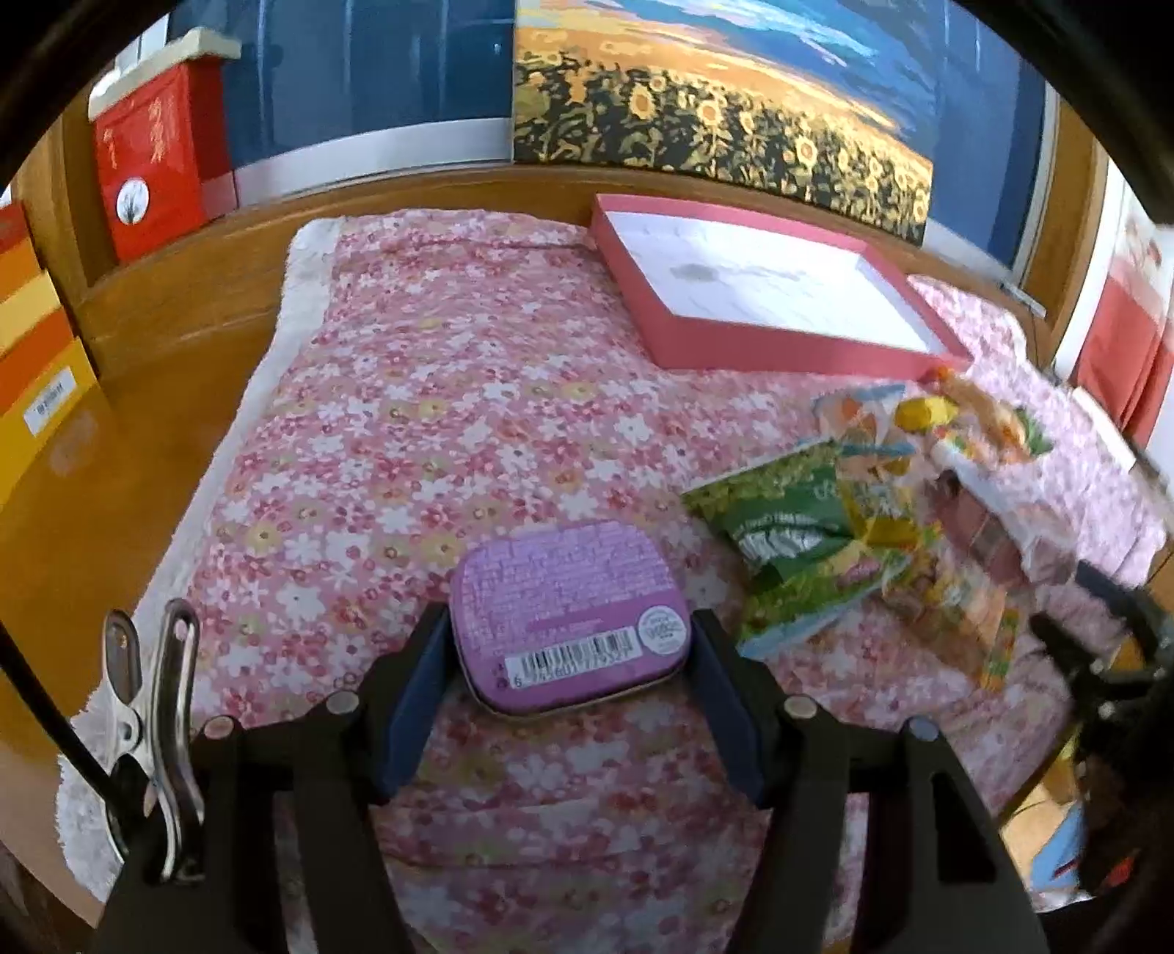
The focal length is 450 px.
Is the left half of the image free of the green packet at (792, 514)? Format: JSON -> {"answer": "yes"}
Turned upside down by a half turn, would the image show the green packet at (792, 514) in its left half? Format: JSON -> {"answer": "yes"}
